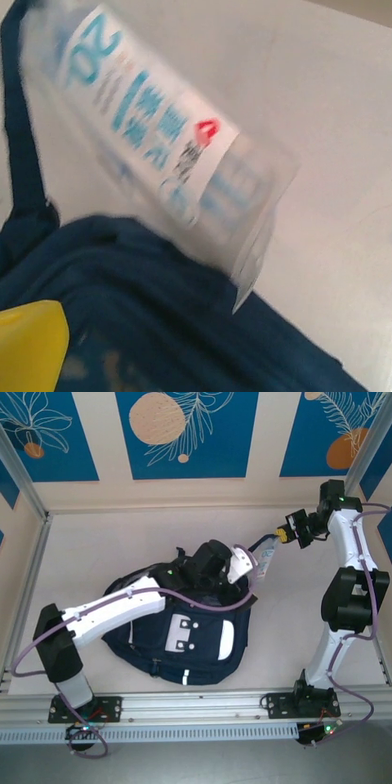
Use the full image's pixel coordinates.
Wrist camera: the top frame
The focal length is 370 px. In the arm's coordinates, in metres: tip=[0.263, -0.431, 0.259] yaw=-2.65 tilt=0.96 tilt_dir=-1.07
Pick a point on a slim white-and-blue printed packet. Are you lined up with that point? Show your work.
Slim white-and-blue printed packet: pixel (160, 143)
Spot straight below the gripper: (239, 359)
Gap right in the picture ≈ -0.029 m
Gap up in the picture ≈ 0.070 m
Picture right, in the arm's axes = (cos(yaw), sin(yaw)) = (cos(-2.65), sin(-2.65)) = (-0.882, -0.472)
Picture up, in the arm's axes = (-sin(yaw), cos(yaw)) = (0.472, -0.882)
Move = gap right × picture right + gap up × picture up = -0.029 × (-0.882, -0.472) + 0.070 × (0.472, -0.882) = (0.059, -0.048) m
Target = tip + move = (0.263, -0.431) + (0.059, -0.048) = (0.322, -0.479) m
Length of the move = √(0.059² + (-0.048)²) = 0.076 m
Lined up (within 0.02 m)? 0.076 ≥ 0.02, so no
